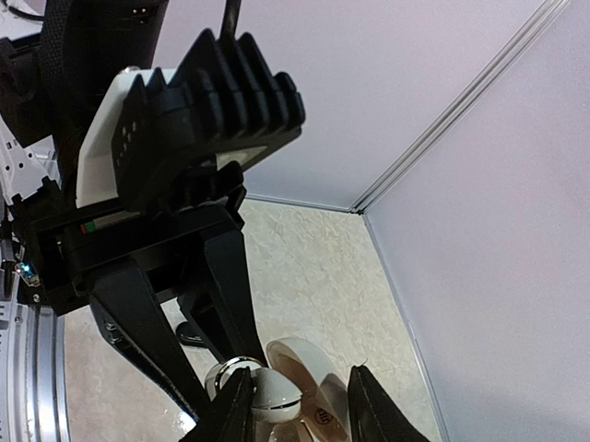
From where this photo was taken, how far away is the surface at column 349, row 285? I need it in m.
roughly 0.696 meters
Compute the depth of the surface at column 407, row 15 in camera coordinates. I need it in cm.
roughly 45.8 centimeters
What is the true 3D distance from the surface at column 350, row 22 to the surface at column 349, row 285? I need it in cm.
roughly 54.1 centimeters
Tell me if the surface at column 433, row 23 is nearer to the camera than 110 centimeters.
yes
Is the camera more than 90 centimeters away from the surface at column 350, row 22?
no
